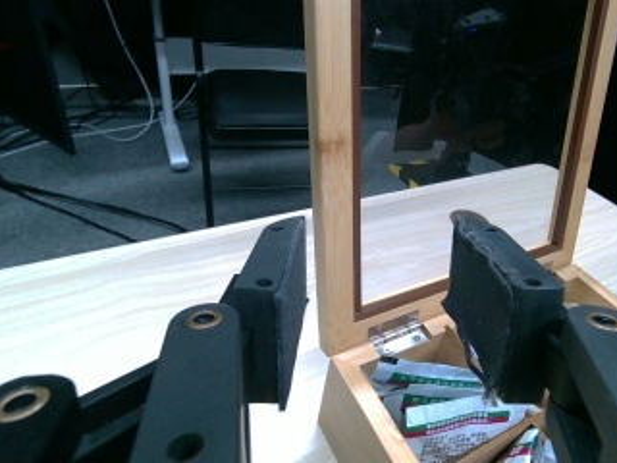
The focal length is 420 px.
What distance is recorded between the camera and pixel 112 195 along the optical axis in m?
1.505

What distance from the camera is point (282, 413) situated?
0.288 meters

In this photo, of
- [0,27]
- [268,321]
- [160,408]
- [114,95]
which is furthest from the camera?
[114,95]

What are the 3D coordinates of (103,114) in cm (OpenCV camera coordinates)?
(-92.0, -52.6, 196.1)

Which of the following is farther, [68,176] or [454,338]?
[68,176]

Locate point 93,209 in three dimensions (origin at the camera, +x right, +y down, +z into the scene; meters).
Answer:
(-0.703, -0.073, 1.436)

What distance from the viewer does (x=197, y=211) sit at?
148.0cm

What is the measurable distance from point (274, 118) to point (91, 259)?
84.6 cm

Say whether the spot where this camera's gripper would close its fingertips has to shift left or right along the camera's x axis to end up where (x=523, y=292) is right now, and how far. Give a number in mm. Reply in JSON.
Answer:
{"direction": "right", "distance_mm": 19}

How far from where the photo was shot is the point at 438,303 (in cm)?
26.9

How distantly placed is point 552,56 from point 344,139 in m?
0.164

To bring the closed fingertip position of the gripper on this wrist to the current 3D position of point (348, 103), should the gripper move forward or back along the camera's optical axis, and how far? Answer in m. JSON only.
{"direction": "forward", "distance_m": 0.087}

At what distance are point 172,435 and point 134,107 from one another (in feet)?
7.234

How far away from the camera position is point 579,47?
26.2 centimetres

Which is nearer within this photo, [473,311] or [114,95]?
[473,311]

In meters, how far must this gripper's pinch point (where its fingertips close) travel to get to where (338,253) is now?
0.110

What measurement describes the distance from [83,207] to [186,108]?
78.3 centimetres

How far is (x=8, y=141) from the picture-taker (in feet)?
5.536

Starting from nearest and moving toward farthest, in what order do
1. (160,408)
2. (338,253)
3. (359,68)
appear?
(160,408)
(359,68)
(338,253)

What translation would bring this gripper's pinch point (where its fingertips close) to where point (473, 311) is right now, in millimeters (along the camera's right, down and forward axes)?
(17, 10, -22)

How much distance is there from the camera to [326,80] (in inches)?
7.53

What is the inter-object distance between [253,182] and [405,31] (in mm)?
1484

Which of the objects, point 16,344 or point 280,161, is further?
point 280,161

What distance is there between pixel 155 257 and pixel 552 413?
377 mm

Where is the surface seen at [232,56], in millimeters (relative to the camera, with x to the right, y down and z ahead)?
(-250, -580, 1413)

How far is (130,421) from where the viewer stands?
6.3cm

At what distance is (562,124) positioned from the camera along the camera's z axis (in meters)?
0.280
